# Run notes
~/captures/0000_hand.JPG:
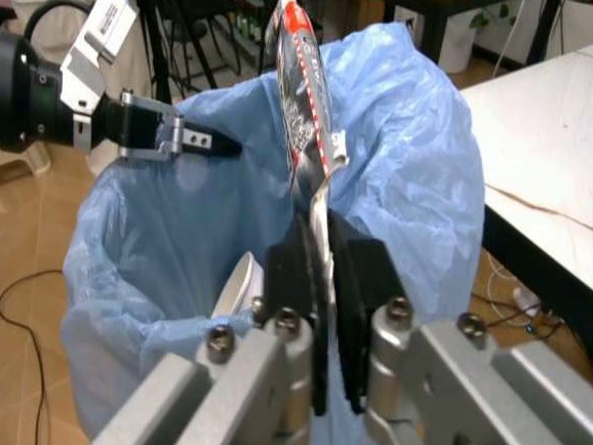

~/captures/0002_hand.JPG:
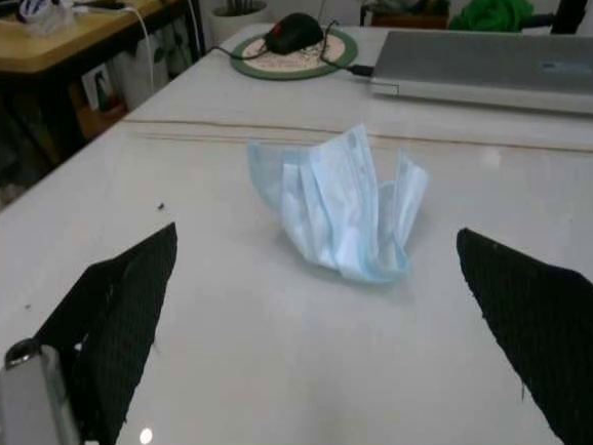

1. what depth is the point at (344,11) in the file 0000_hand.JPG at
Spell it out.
One hundred seventy-eight centimetres.
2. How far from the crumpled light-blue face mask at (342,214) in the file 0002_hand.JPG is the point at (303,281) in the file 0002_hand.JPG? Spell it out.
Four centimetres.
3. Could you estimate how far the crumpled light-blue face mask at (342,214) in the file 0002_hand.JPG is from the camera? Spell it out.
Twenty-three centimetres.
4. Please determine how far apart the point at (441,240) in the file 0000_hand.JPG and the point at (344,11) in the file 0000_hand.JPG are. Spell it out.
One hundred eighty centimetres.
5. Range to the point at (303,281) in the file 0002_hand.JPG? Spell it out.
Twenty-two centimetres.
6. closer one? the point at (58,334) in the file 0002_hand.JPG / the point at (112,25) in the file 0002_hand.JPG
The point at (58,334) in the file 0002_hand.JPG.
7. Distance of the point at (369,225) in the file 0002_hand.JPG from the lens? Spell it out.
Twenty-two centimetres.
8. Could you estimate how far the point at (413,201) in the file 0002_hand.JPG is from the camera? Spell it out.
Twenty-four centimetres.
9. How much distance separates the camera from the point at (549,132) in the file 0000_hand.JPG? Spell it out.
Forty centimetres.
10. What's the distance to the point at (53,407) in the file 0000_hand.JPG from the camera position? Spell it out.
Ninety-nine centimetres.
